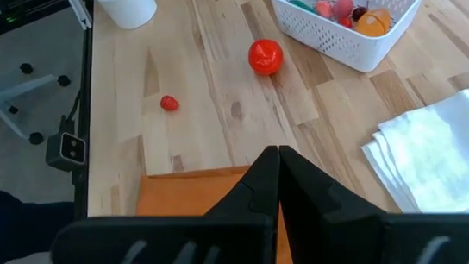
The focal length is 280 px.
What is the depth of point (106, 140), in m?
0.454
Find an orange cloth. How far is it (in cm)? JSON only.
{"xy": [177, 194], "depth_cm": 37.3}
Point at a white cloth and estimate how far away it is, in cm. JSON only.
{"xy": [445, 152], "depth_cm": 32.8}
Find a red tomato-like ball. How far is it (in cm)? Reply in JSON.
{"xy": [265, 49], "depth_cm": 42.0}
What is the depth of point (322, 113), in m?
0.396
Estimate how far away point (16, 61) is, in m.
2.041
